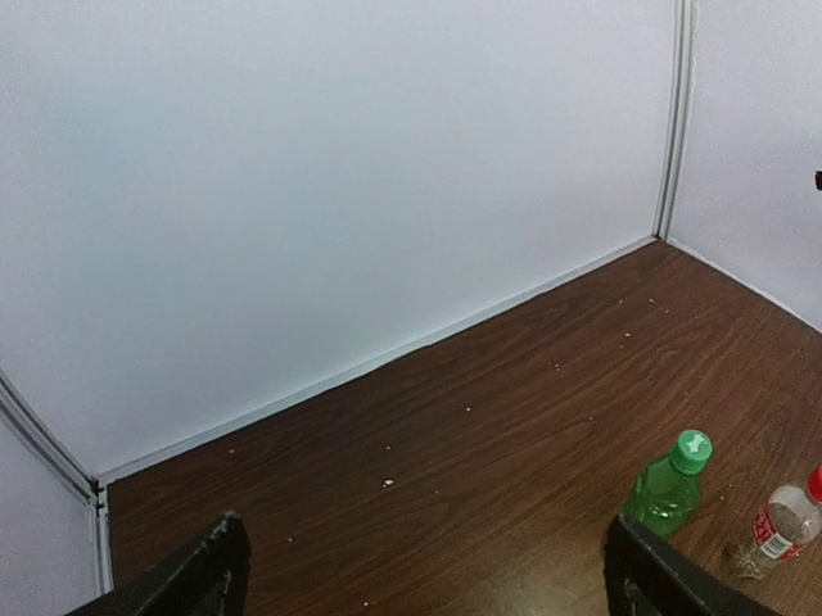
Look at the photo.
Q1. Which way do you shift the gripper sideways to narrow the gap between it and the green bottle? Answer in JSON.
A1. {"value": "right"}

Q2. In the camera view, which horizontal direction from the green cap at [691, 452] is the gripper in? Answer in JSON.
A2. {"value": "left"}

